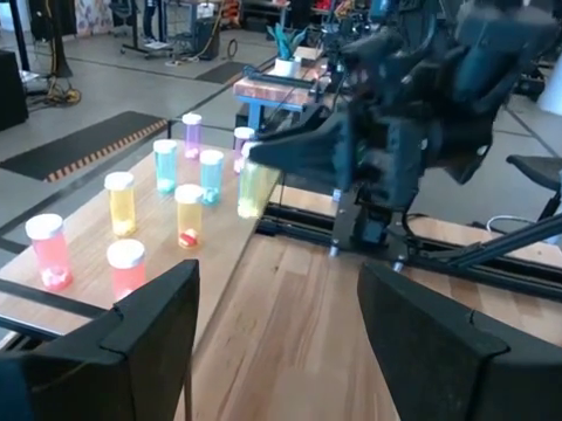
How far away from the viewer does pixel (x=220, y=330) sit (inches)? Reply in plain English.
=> In this image, the depth of pixel (x=220, y=330) is roughly 19.0 inches.
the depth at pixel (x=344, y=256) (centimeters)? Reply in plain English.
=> From where the picture was taken, pixel (x=344, y=256) is about 65.3 centimeters away.
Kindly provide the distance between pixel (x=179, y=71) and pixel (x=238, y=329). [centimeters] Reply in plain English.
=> Pixel (x=179, y=71) and pixel (x=238, y=329) sit about 527.7 centimeters from each other.
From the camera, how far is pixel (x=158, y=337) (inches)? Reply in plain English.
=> Seen from the camera, pixel (x=158, y=337) lies at a depth of 2.7 inches.
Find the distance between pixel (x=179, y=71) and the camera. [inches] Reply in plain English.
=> Seen from the camera, pixel (x=179, y=71) lies at a depth of 202.7 inches.
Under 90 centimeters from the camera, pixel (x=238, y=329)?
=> Yes
